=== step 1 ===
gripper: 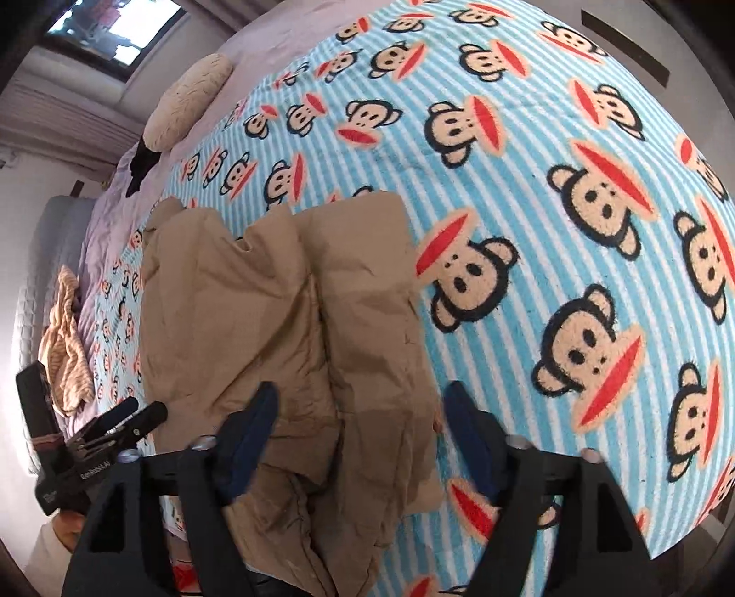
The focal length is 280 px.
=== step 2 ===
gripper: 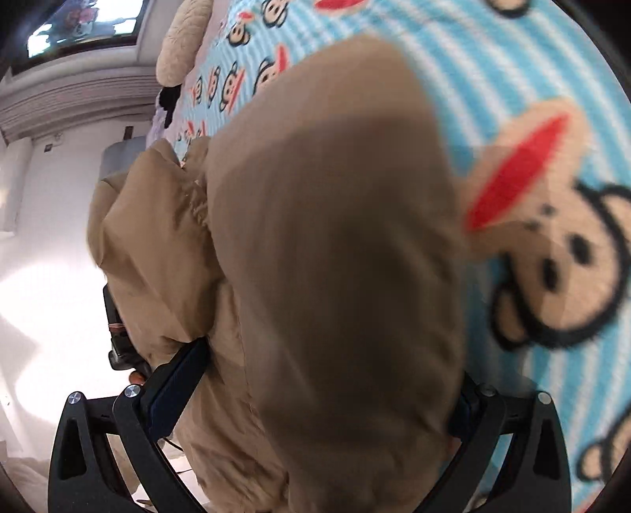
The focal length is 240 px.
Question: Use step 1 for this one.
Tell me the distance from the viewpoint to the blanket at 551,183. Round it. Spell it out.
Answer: fifteen centimetres

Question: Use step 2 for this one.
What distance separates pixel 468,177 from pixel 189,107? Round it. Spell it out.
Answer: fifty-five centimetres

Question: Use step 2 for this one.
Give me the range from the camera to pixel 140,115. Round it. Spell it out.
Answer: one hundred fifty-four centimetres

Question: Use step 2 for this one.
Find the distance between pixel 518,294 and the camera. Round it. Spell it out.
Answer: six centimetres

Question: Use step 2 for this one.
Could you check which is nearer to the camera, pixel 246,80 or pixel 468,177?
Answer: pixel 468,177

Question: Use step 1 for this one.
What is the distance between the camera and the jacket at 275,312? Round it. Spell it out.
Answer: fifteen centimetres

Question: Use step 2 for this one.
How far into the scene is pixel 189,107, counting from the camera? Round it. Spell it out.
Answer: thirty-nine centimetres

